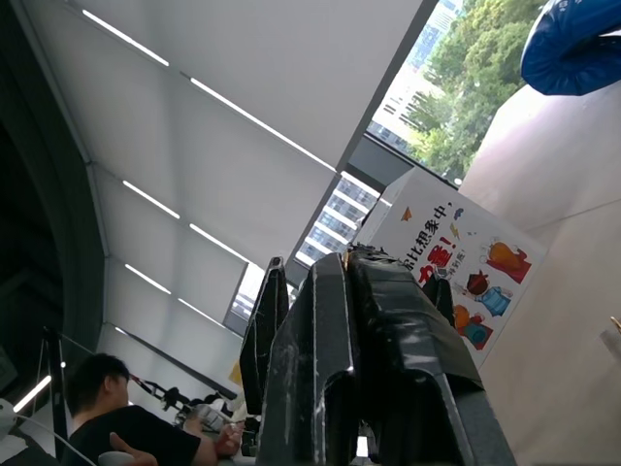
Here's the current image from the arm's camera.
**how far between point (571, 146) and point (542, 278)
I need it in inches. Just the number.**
7.1

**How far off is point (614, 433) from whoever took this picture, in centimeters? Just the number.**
20.0

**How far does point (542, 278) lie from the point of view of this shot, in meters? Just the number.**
0.335

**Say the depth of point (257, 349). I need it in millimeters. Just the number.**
110

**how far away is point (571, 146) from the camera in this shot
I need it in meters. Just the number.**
0.418

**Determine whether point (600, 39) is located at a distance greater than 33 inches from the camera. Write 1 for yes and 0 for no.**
0

